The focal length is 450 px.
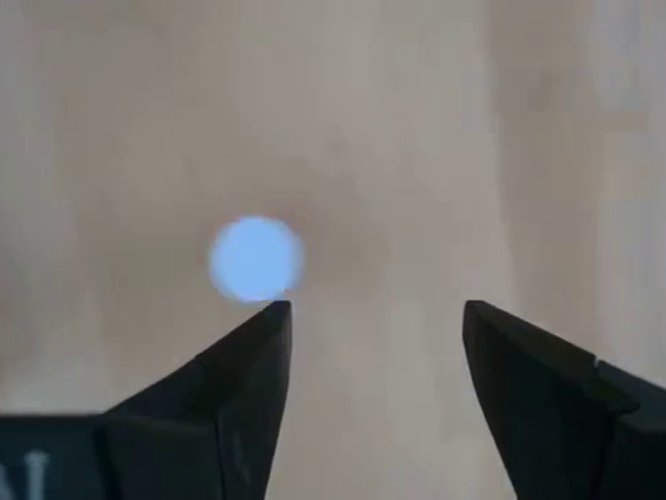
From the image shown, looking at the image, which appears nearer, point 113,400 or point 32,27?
point 32,27

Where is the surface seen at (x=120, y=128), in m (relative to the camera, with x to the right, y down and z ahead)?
(-0.089, -0.050, 0.185)

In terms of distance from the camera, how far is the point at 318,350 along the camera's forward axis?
209 millimetres

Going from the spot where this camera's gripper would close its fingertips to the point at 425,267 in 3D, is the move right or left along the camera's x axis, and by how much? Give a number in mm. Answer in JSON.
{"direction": "right", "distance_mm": 34}

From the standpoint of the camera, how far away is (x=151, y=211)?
0.19 m

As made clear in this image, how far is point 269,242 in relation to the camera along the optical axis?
137 mm

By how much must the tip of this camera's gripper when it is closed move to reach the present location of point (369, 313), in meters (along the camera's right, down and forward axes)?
(0.008, 0.011, 0.101)

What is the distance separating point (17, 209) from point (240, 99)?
0.10 m

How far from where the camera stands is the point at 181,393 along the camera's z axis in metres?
0.06

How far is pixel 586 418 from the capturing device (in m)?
0.07

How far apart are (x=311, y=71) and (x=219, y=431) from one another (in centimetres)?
16.6

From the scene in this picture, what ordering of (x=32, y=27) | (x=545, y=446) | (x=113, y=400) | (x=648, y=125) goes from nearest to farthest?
(x=545, y=446) → (x=32, y=27) → (x=113, y=400) → (x=648, y=125)

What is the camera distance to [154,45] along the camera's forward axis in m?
0.18

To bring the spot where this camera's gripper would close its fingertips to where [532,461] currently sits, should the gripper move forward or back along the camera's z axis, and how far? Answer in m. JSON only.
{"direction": "back", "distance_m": 0.030}

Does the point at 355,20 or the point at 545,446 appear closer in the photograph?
the point at 545,446

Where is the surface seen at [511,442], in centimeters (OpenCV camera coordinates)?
(3.4, 3.7, 8.6)

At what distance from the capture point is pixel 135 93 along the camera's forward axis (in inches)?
7.25

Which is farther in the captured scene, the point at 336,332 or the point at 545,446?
the point at 336,332

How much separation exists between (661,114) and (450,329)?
0.15 meters

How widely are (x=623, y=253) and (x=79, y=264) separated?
25.7 cm

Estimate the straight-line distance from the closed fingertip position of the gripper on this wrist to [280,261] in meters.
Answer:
0.04

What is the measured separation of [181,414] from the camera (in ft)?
0.19

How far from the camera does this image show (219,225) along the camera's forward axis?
0.642 feet

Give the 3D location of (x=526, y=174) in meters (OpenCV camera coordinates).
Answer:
(0.092, -0.036, 0.214)

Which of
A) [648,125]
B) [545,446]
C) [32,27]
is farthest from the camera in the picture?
[648,125]

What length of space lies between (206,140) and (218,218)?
3.3 cm

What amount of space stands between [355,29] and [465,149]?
2.84 inches
